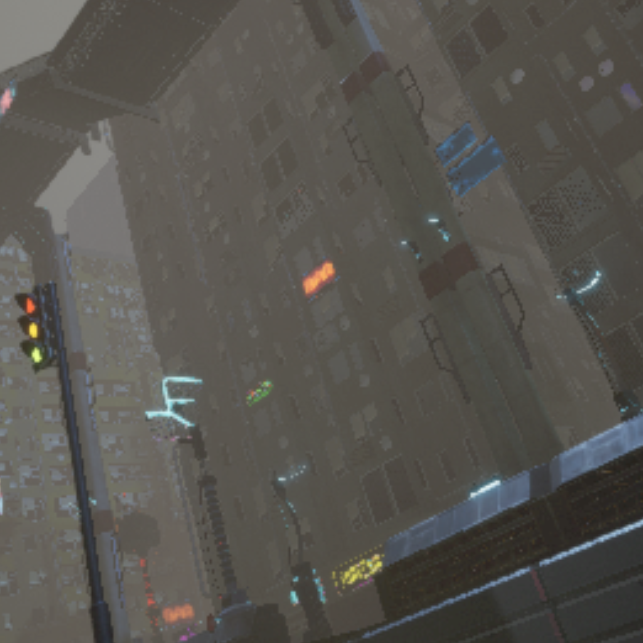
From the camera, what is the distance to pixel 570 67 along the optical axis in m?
31.3

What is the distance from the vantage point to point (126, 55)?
35344 mm

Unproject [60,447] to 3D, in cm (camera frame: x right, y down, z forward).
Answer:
(-2452, 1145, 7520)

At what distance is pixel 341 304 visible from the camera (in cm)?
3764

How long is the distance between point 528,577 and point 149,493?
6522 centimetres

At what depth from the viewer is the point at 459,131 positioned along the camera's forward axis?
28.1 metres

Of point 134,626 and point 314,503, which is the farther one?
point 134,626

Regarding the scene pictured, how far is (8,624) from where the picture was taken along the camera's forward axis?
212 feet

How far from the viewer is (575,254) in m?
28.8

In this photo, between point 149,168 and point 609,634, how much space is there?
41.7m

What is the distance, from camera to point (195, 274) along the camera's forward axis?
1916 inches

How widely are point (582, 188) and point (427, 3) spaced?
12.4 m

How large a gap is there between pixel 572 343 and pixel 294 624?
21108 mm

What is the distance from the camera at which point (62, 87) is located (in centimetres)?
3560

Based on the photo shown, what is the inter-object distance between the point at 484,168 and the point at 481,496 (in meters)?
11.9

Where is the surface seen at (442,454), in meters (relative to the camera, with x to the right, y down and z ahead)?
(5.21, 5.61, 34.56)

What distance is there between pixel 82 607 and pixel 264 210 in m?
42.6

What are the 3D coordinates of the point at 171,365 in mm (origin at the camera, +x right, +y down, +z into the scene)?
(-8923, 2433, 47074)

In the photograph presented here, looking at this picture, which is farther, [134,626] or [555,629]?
[134,626]

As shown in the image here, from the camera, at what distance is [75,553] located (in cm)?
7089

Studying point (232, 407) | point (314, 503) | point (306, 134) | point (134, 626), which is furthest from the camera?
point (134, 626)

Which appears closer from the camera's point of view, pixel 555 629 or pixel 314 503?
pixel 555 629

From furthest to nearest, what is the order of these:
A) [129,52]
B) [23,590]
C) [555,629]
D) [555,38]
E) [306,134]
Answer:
[23,590]
[306,134]
[129,52]
[555,38]
[555,629]
